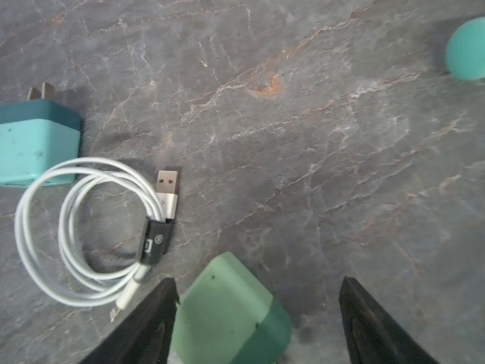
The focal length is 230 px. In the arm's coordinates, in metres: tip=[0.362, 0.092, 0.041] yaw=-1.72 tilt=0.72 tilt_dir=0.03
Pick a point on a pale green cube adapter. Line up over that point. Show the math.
Pale green cube adapter: pixel (229, 311)
Going straight down, the gripper lands at: (260, 289)
Error right in the picture: about -0.013 m
Error up in the picture: about -0.008 m
Picture right, in the arm's axes = (cos(yaw), sin(yaw)) = (cos(-1.72), sin(-1.72)) = (-0.149, -0.989)
Picture up, in the arm's axes = (-sin(yaw), cos(yaw)) = (0.989, -0.149)
Move = error right * picture right + error up * picture up = -0.013 * (-0.149, -0.989) + (-0.008) * (0.989, -0.149) = (-0.006, 0.014) m
New position = tip + move = (0.362, 0.092) + (-0.006, 0.014) = (0.356, 0.106) m
Distance to move = sqrt((-0.006)^2 + 0.014^2) = 0.015 m
Lined up before moving (within 0.02 m)? 0.015 < 0.02, so yes
